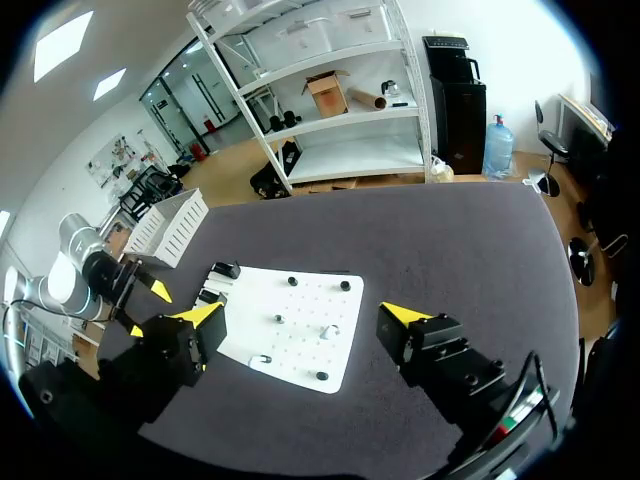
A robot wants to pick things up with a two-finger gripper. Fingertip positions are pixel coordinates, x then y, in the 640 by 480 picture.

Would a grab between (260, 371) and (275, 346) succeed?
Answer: Yes

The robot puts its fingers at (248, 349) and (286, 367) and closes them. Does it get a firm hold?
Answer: Yes

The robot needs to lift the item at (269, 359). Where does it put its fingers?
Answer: [[262, 368], [270, 348]]

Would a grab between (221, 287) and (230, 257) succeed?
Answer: Yes

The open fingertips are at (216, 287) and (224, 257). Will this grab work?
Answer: Yes

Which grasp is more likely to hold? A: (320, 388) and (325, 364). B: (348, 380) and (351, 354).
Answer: A

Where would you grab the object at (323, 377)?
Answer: [[321, 388], [324, 363]]

